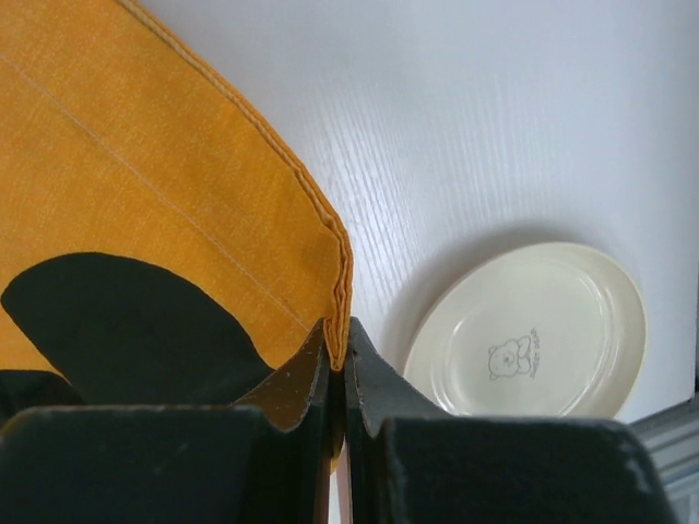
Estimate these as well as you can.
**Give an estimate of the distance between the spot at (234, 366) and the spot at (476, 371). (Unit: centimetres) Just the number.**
18.5

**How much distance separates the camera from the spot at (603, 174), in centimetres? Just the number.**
30.1

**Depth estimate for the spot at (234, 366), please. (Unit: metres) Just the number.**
0.253

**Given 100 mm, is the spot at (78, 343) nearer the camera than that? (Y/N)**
N

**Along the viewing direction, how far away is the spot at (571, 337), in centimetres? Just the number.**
34.0

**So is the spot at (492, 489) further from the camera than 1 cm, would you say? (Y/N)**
Y

